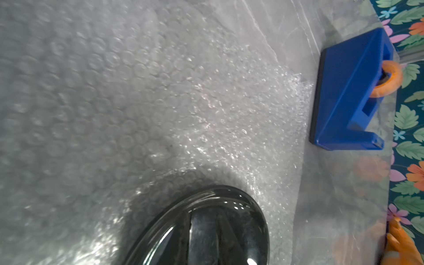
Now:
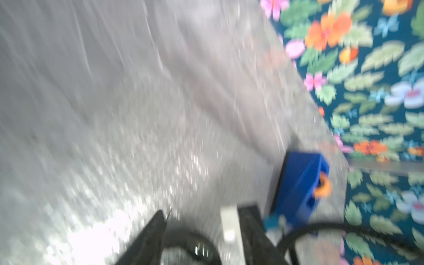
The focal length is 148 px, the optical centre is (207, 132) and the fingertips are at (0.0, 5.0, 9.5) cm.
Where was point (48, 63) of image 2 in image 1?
out of view
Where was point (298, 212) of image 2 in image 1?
[351, 121]
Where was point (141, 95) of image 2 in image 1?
out of view
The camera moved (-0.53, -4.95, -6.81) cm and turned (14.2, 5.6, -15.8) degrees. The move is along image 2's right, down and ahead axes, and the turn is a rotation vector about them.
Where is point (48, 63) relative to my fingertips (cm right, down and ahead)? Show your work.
Match in image 1: out of view, so can't triangulate
Depth by eye ~ 13.0 cm
Right of the camera ~ -14.0 cm
Down from the camera ~ -5.7 cm
Offset = (right, down, depth) - fingertips = (-14.0, -5.7, 13.0) - (0.0, 5.0, 9.5) = (-14.0, -10.7, 3.5) cm
Would closing now pinch that exact spot? no
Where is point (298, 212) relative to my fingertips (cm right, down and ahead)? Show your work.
Match in image 1: (351, 121)
Lens distortion: small
With the camera's turn undone = (351, 121) rotated by (-14.2, -5.6, 15.8) degrees = (324, 193)
Shift in x = 324 - 298 = 26 px
Pixels from centre = 324 - 207 = 117 px
Depth = (focal length * move right - pixels from centre * move ahead) / shift = (148 * (-0.53) - 117 * (-6.81)) / 26 = (-78.44 - (-796.77)) / 26 = 718.33 / 26 = 27.6 cm
Right of the camera ~ 16.9 cm
Down from the camera ~ 14.0 cm
Offset = (right, down, depth) - fingertips = (16.9, 14.0, 27.6) - (0.0, 5.0, 9.5) = (16.9, 9.0, 18.1) cm
Would closing now pinch that exact spot? no
